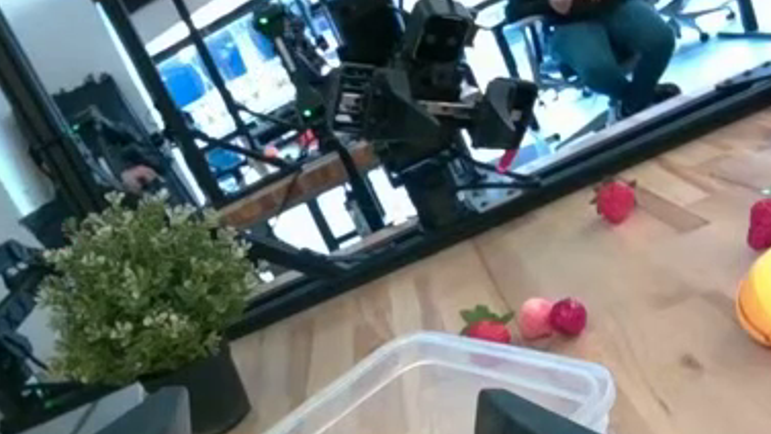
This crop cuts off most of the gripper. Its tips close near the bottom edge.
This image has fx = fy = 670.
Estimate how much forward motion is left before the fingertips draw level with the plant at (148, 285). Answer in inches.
14.9 in
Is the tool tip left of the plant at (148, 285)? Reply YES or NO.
NO
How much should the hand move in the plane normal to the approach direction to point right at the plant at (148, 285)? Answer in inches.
left by 4.6 in; down by 4.3 in
